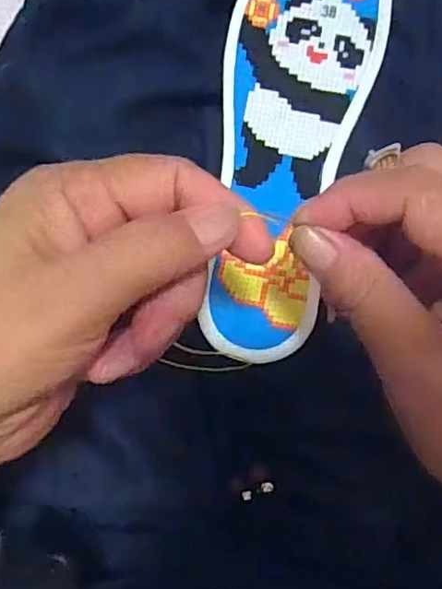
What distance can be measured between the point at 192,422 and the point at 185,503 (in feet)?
0.125

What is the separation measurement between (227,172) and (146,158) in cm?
11.0

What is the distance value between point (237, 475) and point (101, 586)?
3.09 inches

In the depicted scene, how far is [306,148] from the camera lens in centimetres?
28.4

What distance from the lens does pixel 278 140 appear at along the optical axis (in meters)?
0.286

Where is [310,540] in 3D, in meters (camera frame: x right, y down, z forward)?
(0.043, 0.116, 0.285)

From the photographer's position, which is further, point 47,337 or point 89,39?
point 89,39

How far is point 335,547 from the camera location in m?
0.280

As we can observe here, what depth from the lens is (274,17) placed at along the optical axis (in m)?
0.281

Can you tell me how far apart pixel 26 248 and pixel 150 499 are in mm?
168

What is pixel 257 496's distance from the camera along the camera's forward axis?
0.296 meters

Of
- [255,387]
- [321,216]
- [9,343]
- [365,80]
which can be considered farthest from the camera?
[255,387]

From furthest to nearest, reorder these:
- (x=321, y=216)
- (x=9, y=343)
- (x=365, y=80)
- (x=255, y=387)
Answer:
(x=255, y=387)
(x=365, y=80)
(x=321, y=216)
(x=9, y=343)

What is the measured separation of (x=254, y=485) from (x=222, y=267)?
0.109m

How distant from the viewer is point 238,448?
0.994ft

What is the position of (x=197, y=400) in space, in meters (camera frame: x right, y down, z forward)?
(-0.012, 0.054, 0.306)

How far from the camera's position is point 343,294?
0.182 m

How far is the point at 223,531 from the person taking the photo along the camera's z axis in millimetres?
291

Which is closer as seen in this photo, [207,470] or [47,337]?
[47,337]

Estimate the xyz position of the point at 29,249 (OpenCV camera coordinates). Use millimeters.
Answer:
(-53, -13, 165)

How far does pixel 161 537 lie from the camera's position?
0.932 feet

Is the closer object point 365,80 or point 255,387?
point 365,80

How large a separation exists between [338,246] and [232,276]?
0.105 metres
